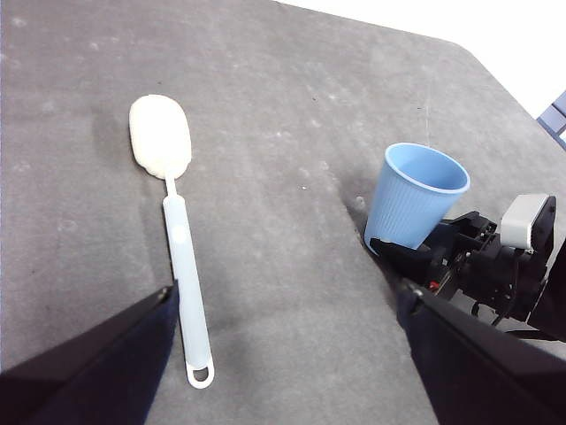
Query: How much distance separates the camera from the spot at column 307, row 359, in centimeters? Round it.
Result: roughly 34 cm
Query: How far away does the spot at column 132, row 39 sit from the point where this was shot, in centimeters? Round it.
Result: roughly 52 cm
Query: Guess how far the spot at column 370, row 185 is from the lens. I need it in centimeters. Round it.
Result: roughly 52 cm
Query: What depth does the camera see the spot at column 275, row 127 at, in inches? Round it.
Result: roughly 21 in
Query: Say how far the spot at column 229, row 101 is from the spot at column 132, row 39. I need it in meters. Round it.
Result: roughly 0.15 m
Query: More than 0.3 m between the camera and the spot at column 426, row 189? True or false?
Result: true
